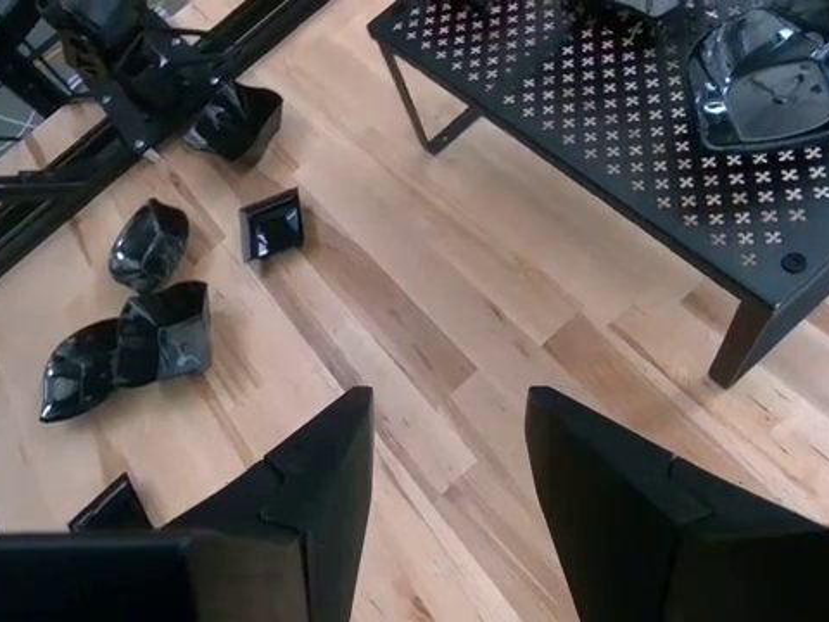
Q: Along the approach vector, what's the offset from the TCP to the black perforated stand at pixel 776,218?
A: Roughly 16.3cm.
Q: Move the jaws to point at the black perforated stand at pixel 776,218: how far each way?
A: Right: 16.2cm and up: 0.5cm.
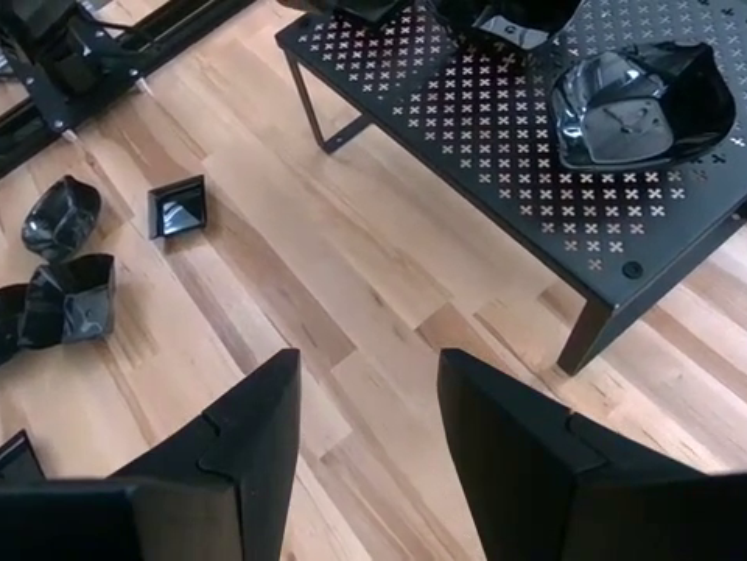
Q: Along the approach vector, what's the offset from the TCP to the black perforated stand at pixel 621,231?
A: Roughly 16.8cm.
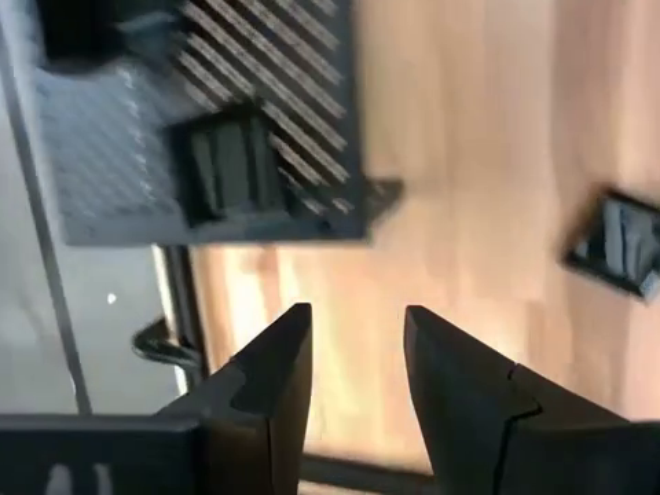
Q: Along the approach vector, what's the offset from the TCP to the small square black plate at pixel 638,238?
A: Roughly 19.0cm.
